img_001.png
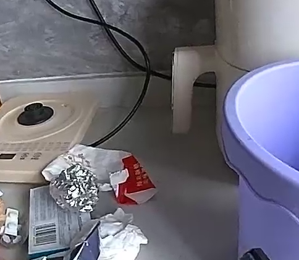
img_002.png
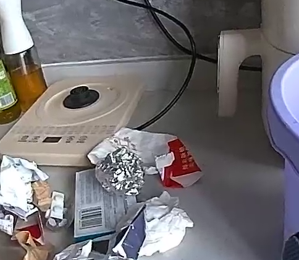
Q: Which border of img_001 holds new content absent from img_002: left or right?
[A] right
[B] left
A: A
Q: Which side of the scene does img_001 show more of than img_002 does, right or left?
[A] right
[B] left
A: A
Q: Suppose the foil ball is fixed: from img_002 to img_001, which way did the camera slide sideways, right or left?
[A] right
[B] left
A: A
